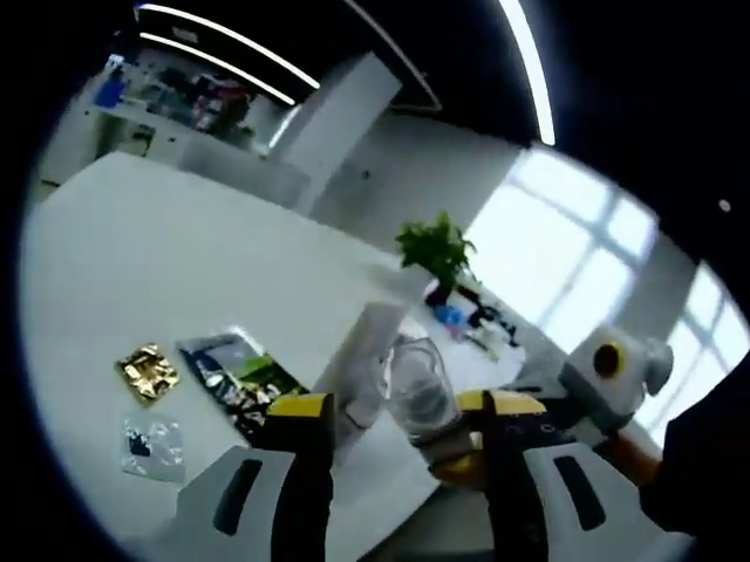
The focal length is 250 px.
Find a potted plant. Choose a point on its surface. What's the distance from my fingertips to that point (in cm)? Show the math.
Where the fingertips would meet: at (395, 384), depth ≈ 12.4 cm
Potted plant: at (436, 246), depth ≈ 102.7 cm
Ahead = object depth - fingertip depth = 102.7 - 12.4 = 90.3 cm
Right of the fingertips ≈ 15.5 cm
Down from the fingertips ≈ -22.6 cm
Straight-line distance = √(ahead² + right² + down²) = √(90.3² + 15.5² + (-22.6)²) = 94.4 cm
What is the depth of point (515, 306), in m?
2.15
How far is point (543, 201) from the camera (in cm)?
210.0
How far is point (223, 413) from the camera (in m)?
0.18
